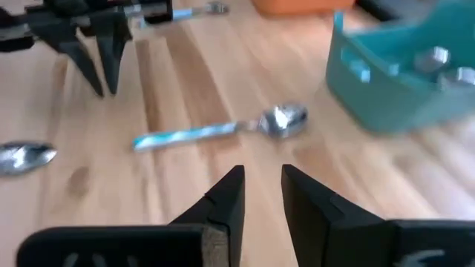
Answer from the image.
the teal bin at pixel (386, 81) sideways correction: Right 116 mm.
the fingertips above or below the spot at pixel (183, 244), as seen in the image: Above.
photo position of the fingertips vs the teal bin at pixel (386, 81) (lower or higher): Lower.
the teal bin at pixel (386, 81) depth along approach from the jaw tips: 118 mm.
